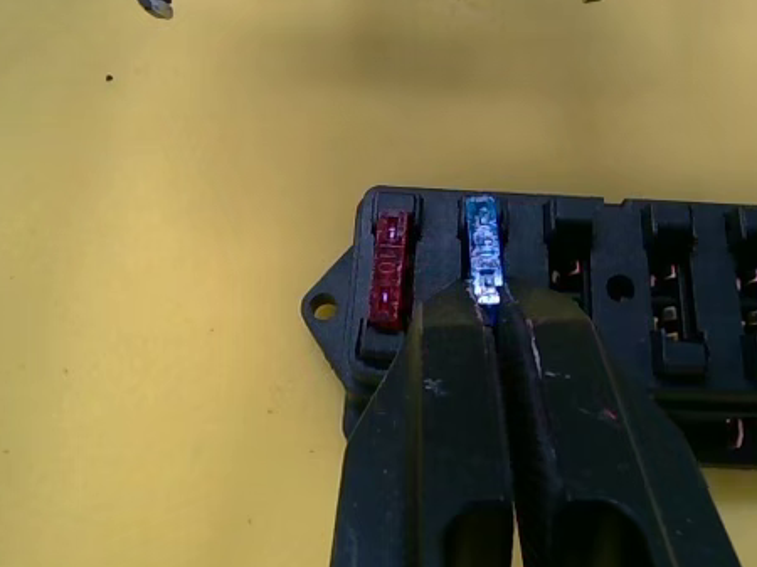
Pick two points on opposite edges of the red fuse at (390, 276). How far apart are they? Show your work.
Real size: about 2.0 cm
Edge pixels: (386, 332), (396, 213)
Apparent size = sqrt((396 - 386)^2 + (332 - 213)^2) = 119 px
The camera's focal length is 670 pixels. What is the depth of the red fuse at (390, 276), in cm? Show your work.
Distance = focal length * real size / apparent size = 670 * 2.0 / 119 = 11.3 cm
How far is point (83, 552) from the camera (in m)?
0.110
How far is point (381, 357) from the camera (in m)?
0.106
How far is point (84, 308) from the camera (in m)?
0.127
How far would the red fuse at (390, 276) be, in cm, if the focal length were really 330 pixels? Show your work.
Distance = focal length * real size / apparent size = 330 * 2.0 / 119 = 5.5 cm
